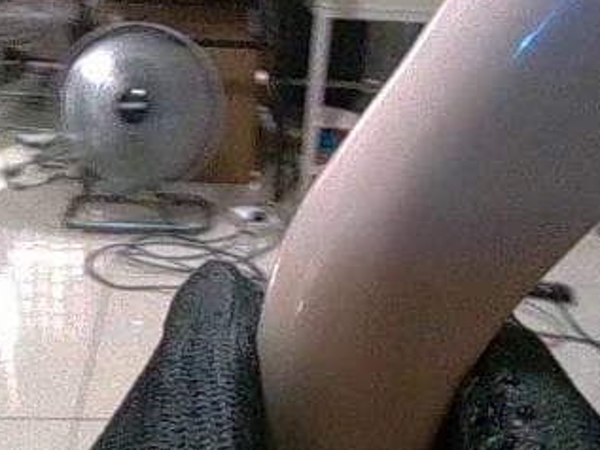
> How far does pixel <385, 210> lie from the point of view of this shot? Round it. Write numbers in words.
seven centimetres
> How much distance separates the camera from pixel <544, 116>? Round it. Write numbers in words.
seven centimetres
> Please compute the straight-line distance between pixel <256, 415> and pixel <430, 125>. Round it. Write numbers in words.
three centimetres
> Tell me if pixel <419, 447> is beyond 3.2 centimetres from the camera.
yes
> I'd like the distance from the camera to pixel <424, 144>. Round it. Write numbers in words.
seven centimetres
